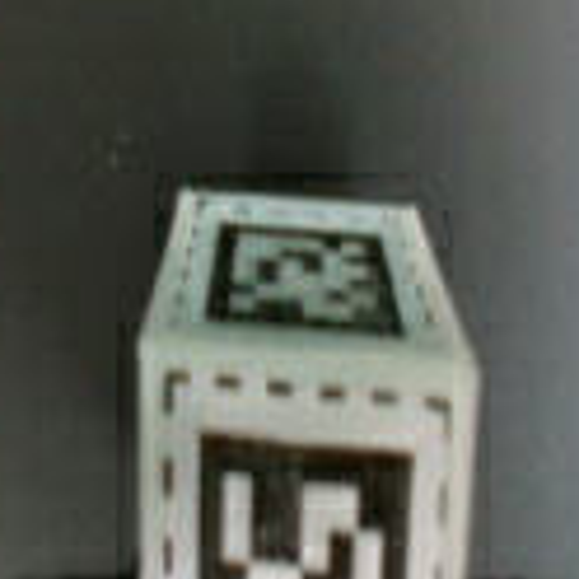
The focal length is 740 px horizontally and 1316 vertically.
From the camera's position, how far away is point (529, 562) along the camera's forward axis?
111 mm

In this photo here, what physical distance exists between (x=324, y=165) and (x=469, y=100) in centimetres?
2.0

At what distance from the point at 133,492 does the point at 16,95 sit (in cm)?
3.7

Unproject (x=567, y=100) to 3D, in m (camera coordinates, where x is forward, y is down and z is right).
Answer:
(0.100, -0.014, 0.037)

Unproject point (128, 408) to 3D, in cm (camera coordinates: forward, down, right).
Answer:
(10.9, 1.0, -2.4)

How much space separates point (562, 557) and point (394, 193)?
0.039 meters

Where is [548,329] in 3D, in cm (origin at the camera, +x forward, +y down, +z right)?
(10.5, 0.3, 3.6)

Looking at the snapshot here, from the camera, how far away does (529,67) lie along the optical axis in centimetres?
9.9

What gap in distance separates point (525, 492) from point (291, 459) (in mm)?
54

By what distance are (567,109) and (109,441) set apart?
0.228ft

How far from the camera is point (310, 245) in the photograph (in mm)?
81

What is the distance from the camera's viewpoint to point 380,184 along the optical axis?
4.04 inches

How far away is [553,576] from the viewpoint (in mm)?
111

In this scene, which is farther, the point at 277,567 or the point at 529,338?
the point at 529,338

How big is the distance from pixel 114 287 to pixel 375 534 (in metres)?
0.051

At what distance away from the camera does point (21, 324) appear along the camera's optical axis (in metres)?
0.107

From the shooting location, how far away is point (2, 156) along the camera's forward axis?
10.3cm

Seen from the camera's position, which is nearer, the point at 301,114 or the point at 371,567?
the point at 371,567

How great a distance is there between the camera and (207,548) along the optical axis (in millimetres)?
69

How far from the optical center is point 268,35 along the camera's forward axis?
99 millimetres

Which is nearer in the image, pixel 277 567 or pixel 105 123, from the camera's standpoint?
pixel 277 567
